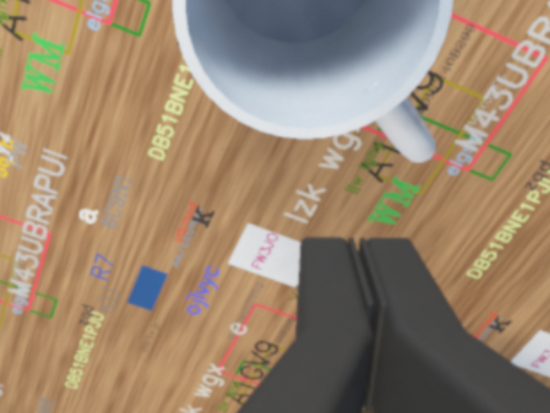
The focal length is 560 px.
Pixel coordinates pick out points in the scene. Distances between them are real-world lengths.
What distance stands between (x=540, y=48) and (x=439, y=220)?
8.7cm

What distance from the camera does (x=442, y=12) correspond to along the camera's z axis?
0.446 ft

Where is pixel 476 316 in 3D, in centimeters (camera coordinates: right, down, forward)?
(10.7, 5.8, 30.6)

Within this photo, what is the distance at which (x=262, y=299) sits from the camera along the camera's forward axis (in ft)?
0.982

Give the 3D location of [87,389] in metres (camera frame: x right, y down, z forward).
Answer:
(-0.113, 0.110, 0.336)

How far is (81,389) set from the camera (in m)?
0.336

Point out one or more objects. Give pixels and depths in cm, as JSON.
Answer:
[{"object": "mug", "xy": [316, 18], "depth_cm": 21.9}]

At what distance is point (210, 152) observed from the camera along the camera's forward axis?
0.832 feet

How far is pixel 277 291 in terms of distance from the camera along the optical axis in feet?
0.973

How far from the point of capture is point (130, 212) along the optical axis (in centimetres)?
27.0

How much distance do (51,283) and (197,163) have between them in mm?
110

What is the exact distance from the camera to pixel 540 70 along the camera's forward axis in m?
0.235

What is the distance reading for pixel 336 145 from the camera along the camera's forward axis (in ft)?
0.827
